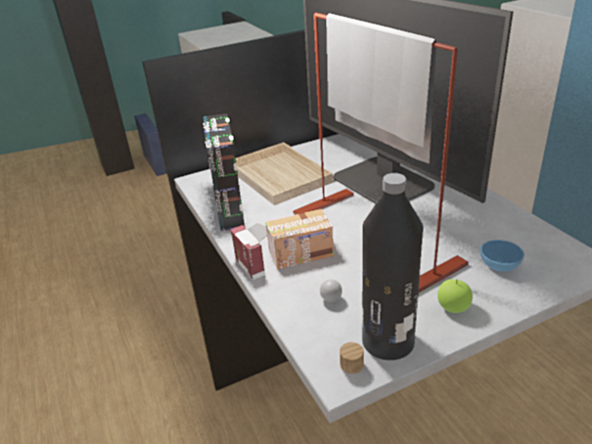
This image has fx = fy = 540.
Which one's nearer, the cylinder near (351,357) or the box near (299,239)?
cylinder

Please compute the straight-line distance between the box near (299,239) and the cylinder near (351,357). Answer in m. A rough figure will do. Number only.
0.3

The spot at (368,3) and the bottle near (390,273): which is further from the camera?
spot at (368,3)

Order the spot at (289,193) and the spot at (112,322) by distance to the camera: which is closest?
spot at (289,193)

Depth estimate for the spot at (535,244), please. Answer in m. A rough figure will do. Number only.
1.1

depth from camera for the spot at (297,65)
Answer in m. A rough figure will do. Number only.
1.5

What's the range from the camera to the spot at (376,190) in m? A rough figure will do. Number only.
1.3

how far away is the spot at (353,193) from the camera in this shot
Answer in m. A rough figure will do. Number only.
1.3

